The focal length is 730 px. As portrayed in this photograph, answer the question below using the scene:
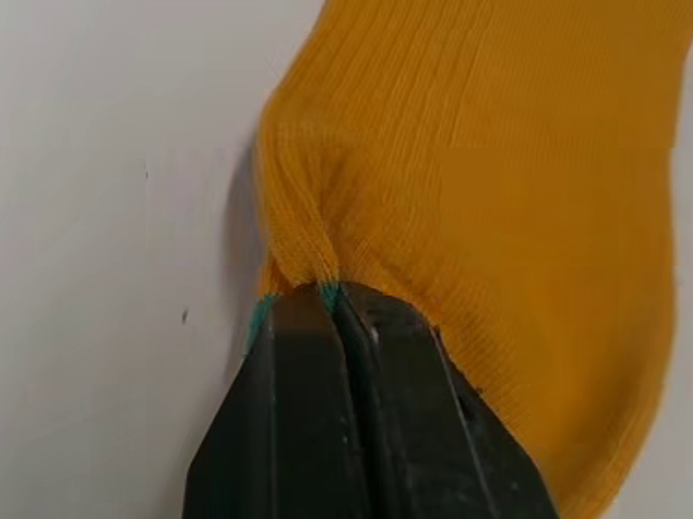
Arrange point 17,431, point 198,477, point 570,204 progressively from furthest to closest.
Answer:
point 570,204, point 17,431, point 198,477

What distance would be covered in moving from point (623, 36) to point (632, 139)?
0.025 meters

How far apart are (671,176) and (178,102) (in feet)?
0.306

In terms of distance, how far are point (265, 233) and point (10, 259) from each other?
0.043m

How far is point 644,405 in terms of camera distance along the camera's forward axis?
117 millimetres

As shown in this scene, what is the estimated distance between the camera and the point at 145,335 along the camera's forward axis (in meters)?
0.112

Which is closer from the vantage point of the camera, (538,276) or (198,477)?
(198,477)

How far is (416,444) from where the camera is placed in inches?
2.53

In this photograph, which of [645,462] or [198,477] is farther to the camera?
[645,462]

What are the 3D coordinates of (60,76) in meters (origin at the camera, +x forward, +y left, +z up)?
(0.134, 0.055, 0.035)

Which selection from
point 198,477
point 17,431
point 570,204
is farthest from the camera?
point 570,204

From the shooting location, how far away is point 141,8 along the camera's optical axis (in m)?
0.144

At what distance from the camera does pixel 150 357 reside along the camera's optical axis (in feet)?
0.363

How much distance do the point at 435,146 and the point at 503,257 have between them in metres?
0.022

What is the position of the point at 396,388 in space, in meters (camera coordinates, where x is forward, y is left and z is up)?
(0.069, -0.005, -0.012)

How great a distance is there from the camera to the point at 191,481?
0.063m

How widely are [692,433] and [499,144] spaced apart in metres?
0.054

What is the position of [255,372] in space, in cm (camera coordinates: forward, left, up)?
(7.1, 0.9, -1.1)

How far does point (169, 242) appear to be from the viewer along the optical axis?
11.9 cm

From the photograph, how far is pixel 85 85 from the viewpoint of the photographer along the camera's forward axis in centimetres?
13.3

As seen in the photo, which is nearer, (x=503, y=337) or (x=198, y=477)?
(x=198, y=477)

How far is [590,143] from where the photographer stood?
0.137m

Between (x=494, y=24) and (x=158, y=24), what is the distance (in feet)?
0.215
